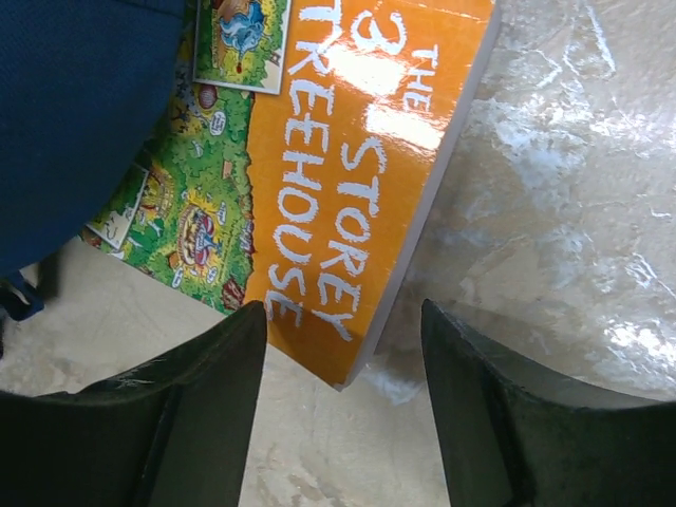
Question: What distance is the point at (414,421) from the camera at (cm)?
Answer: Looks like 17.1 centimeters.

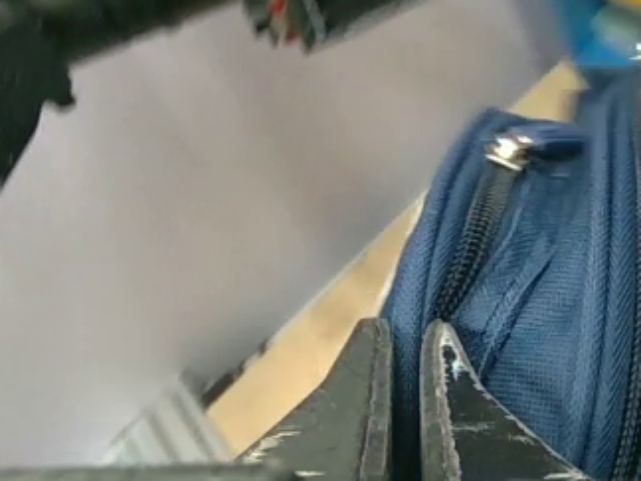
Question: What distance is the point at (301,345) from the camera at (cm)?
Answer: Looks like 73.0 centimeters.

